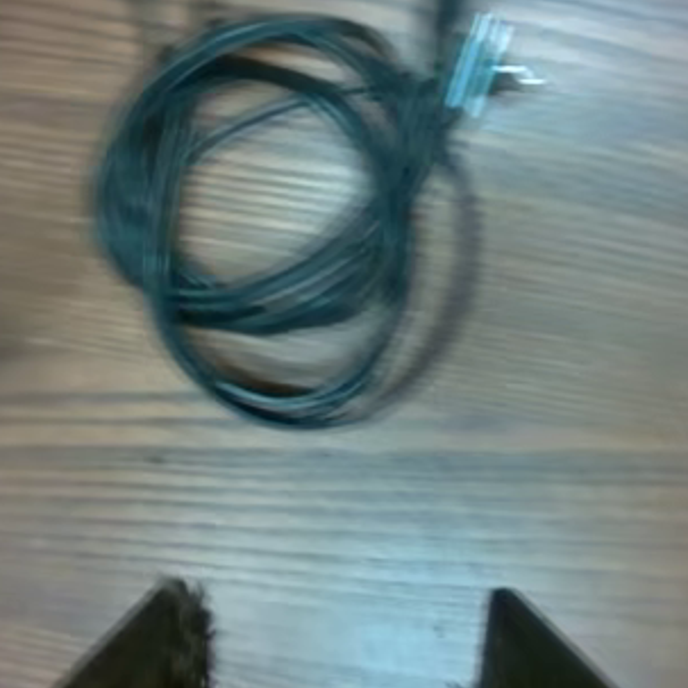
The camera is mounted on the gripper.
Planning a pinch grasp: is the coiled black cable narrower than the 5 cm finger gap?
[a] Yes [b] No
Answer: [b]
